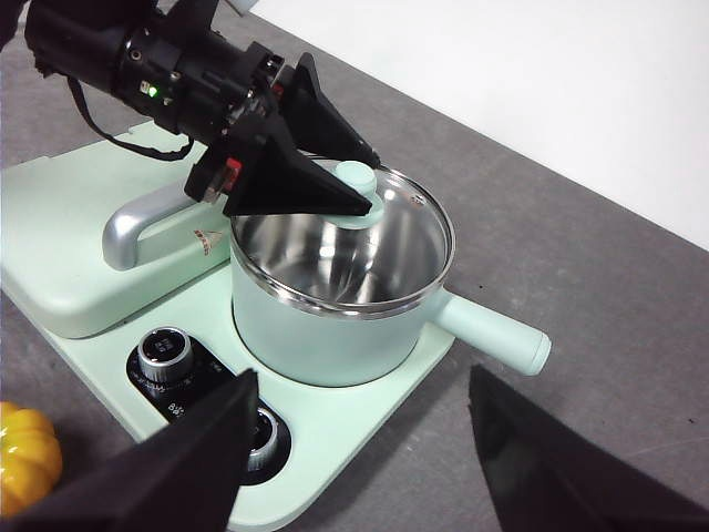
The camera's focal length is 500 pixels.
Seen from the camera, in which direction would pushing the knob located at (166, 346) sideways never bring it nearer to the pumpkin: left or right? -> right
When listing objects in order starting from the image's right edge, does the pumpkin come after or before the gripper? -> after
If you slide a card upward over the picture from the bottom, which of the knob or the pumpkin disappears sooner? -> the pumpkin
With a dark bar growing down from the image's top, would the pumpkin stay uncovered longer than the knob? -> yes
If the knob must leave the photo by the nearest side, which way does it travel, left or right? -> left
